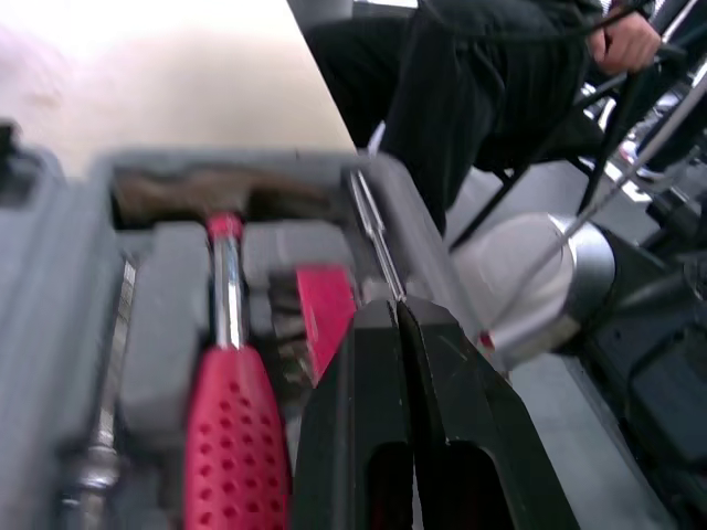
Identify the one closer to the camera: pixel [481, 273] or the seated person located at [497, 66]. -> pixel [481, 273]
Find the distance between pixel [77, 390] and the camera. Use cm. Leave out the unit. -> 9.8
distance camera pixel [150, 253]
Use cm. Leave out the unit. -> 13.2
How far back from the lens is pixel [647, 391] in cm? Leave out the unit. -> 21.1
Compute the depth of pixel [348, 155] in camera coordinates. Use cm. Leave out the unit. -> 17.4
Any idea how far pixel [307, 210] is from the seated person located at [497, 66] in cm? Leave out the unit. -> 66.8
